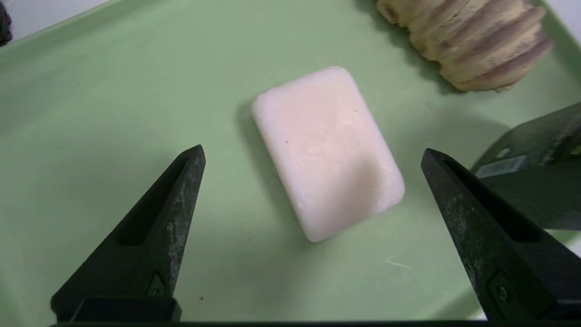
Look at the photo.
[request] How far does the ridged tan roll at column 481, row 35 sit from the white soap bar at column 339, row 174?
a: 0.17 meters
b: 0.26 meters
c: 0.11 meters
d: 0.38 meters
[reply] c: 0.11 meters
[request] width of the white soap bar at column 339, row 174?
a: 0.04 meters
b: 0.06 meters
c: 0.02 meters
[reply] b: 0.06 meters
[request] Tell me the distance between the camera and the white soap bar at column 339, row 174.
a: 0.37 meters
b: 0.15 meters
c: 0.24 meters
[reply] b: 0.15 meters
